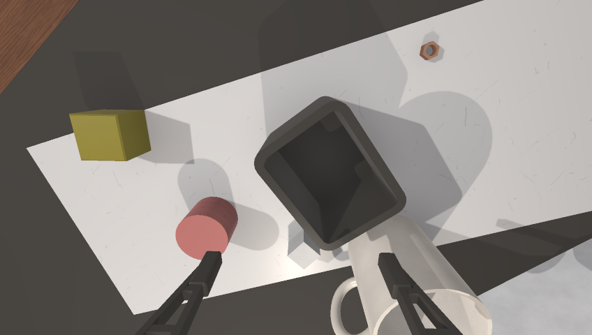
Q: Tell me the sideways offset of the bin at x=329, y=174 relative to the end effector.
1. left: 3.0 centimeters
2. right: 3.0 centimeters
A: 2. right: 3.0 centimeters
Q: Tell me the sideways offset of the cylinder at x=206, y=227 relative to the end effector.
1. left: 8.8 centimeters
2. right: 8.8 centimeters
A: 1. left: 8.8 centimeters
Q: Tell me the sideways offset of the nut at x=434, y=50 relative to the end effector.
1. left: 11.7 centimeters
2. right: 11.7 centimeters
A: 2. right: 11.7 centimeters
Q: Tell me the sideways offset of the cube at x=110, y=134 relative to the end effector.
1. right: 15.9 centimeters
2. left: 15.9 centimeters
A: 2. left: 15.9 centimeters
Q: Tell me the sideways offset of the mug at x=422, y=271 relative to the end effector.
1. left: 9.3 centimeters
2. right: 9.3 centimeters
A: 2. right: 9.3 centimeters
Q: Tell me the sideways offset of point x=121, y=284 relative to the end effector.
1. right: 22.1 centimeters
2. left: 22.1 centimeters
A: 2. left: 22.1 centimeters
